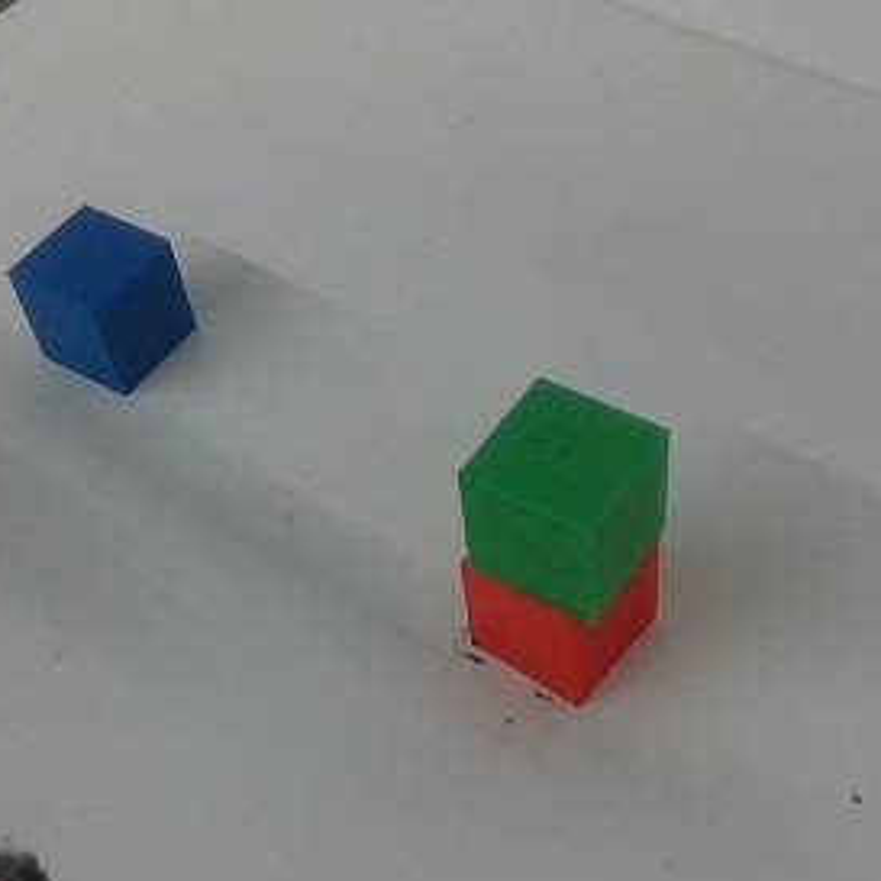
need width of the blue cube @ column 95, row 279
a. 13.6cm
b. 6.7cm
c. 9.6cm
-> b
